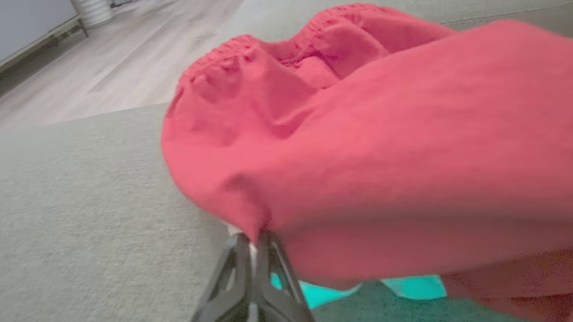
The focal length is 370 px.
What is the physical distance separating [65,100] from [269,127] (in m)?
1.91

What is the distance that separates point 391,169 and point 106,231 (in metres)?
0.17

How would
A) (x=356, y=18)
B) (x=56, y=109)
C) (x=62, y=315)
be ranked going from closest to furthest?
(x=62, y=315)
(x=356, y=18)
(x=56, y=109)

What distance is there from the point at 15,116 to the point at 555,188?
2177 mm

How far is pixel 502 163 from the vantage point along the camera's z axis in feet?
0.33

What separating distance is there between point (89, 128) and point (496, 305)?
37.6 centimetres

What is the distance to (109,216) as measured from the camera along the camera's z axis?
0.22 metres

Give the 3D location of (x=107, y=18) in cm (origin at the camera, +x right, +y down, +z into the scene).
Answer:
(-154.3, -123.0, 319.9)

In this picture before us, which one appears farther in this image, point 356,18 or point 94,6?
point 94,6

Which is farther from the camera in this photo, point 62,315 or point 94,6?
point 94,6

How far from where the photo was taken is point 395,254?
11.3 cm

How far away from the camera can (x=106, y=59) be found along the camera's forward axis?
217.8cm

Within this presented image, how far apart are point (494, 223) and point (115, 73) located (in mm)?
2082

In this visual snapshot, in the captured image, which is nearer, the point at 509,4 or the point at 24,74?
the point at 509,4

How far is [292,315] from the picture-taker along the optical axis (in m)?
0.07

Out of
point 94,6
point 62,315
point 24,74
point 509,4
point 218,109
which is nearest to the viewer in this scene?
point 62,315

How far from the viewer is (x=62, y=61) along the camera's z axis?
2.43m

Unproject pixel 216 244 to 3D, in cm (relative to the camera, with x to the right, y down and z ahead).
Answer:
(-3.5, 4.2, 17.8)

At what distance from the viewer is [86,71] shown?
208.7 cm

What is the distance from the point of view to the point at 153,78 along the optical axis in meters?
1.68

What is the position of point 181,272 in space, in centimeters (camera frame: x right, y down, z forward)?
(-5.1, 5.3, 16.7)

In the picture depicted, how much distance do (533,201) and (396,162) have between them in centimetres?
3.4

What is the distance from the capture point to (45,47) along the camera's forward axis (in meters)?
2.87
